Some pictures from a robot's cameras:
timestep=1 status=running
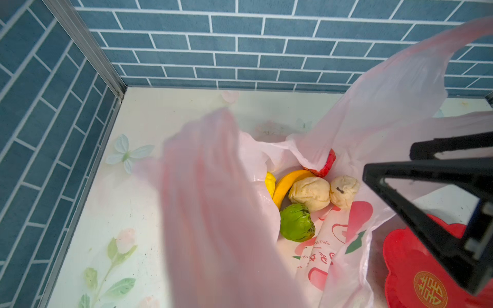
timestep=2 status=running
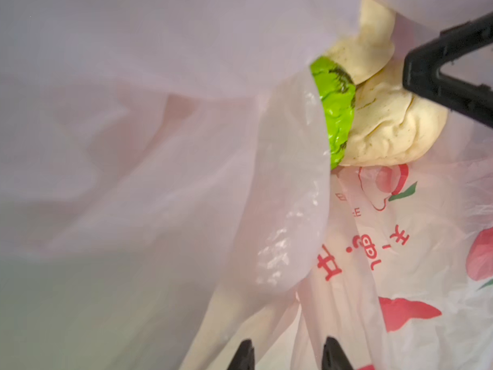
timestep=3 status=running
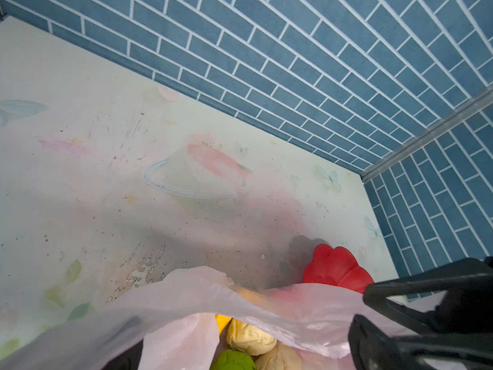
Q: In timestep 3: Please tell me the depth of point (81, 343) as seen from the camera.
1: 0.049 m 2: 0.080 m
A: 2
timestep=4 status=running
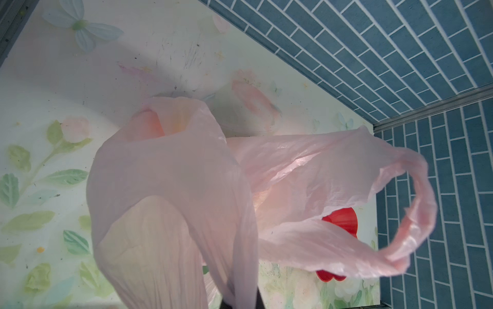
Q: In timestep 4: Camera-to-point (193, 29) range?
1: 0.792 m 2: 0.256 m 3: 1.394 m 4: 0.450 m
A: 4
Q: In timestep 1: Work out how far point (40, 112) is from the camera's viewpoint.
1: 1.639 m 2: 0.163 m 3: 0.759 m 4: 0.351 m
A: 4
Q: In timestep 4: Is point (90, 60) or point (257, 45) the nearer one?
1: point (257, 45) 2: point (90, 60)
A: 2
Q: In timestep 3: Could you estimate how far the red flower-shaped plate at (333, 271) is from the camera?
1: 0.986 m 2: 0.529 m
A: 2
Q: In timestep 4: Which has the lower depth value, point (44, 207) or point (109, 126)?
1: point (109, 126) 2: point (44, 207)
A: 2
